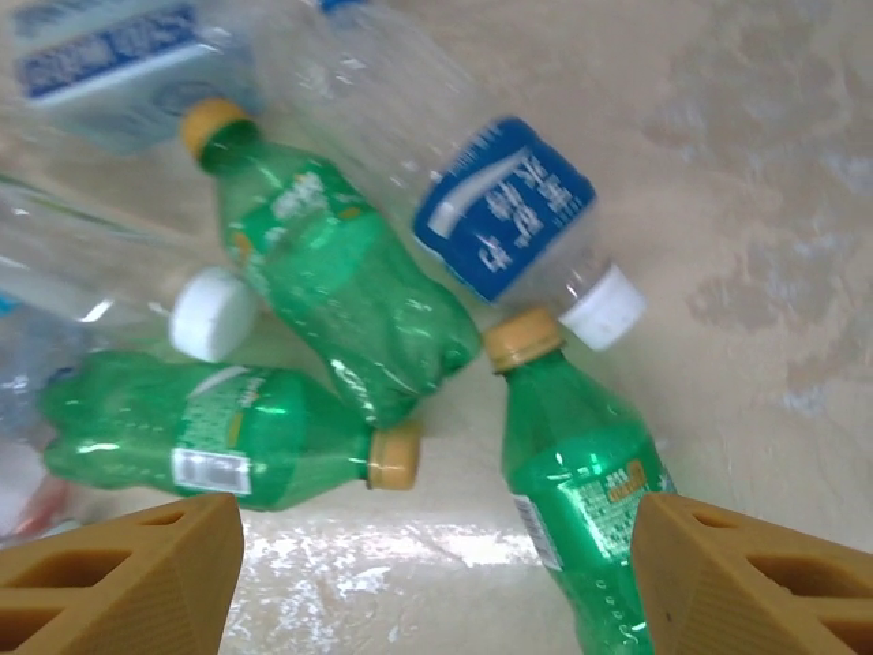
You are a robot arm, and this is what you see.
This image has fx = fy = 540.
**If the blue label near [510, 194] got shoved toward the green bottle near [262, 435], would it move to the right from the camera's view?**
no

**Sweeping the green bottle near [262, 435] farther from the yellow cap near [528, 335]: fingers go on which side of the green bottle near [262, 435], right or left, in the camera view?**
right

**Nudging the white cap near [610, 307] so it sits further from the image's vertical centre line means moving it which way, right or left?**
right

